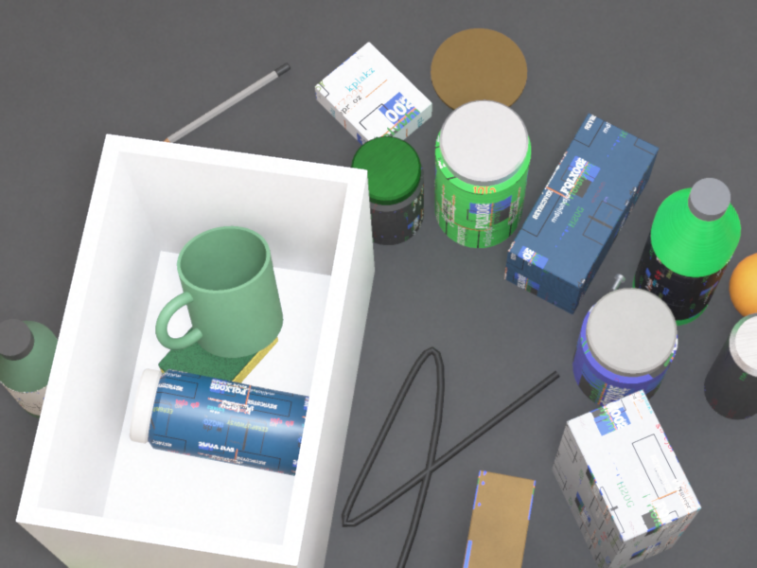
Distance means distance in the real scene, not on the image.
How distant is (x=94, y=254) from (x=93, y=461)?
0.613 feet

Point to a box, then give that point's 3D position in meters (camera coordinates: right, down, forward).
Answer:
(580, 213), at (0.169, -0.059, 1.405)

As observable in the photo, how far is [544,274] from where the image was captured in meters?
1.399

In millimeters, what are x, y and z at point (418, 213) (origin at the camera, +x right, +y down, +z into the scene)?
(34, -60, 1439)

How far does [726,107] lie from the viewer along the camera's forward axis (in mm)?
1512

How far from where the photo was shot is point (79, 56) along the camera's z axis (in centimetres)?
154.6

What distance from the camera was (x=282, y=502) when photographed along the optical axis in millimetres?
1399

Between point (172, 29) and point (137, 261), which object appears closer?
point (137, 261)

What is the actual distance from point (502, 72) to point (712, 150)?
0.200m

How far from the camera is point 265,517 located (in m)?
1.395

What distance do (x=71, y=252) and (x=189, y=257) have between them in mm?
162

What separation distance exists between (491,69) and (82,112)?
0.373 meters

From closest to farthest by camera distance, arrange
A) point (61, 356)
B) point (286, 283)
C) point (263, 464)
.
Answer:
point (61, 356) → point (263, 464) → point (286, 283)

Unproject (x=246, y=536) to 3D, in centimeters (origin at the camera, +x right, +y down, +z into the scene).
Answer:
(-10.9, 20.8, 139.0)

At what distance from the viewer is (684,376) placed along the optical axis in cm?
143.0

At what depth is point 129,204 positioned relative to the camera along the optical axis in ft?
4.367

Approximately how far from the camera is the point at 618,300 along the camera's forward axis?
134.1 cm

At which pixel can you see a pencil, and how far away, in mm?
(228,103), 1518 mm

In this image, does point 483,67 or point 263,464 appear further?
point 483,67
